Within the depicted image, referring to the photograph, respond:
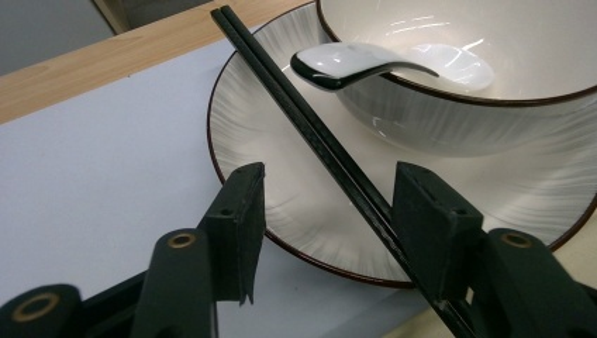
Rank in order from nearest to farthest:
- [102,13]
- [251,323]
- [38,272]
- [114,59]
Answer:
[251,323] < [38,272] < [114,59] < [102,13]

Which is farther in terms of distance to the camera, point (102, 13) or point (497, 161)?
point (102, 13)

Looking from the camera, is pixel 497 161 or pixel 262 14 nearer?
pixel 497 161

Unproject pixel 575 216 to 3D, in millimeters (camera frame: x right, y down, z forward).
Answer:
(101, 17, 111)

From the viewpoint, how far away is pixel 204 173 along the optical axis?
0.565 feet

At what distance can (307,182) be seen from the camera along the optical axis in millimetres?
154

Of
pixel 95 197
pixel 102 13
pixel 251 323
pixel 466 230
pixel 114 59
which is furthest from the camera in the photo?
pixel 102 13

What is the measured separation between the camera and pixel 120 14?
1.214m

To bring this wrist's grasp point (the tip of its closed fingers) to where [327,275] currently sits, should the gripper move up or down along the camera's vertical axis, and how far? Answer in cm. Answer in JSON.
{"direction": "down", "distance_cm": 4.0}

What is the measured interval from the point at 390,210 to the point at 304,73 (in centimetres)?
5.1

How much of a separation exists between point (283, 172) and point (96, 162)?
4.65 inches

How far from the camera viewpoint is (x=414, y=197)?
83 millimetres

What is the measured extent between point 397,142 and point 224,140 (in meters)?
0.081

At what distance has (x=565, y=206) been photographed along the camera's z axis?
0.117 meters

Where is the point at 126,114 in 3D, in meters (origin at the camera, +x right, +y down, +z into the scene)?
(-0.115, -0.036, 0.203)

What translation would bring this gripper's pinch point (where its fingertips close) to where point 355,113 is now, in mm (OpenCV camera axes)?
(13, -30, 9)

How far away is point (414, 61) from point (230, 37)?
10.2cm

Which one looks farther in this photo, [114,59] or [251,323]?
[114,59]

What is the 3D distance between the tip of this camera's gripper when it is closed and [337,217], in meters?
0.033

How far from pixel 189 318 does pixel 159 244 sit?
2.3cm

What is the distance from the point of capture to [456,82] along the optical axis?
0.491 feet

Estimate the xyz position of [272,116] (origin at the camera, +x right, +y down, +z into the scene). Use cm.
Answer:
(-1.5, -3.1, 17.6)

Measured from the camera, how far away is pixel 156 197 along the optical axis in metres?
0.167

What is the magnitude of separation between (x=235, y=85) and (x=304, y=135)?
6.9cm

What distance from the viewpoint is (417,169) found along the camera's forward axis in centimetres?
9.5

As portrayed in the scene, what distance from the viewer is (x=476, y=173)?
14.7cm

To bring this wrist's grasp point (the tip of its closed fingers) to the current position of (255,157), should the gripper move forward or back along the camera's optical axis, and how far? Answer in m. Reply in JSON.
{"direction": "forward", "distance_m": 0.046}
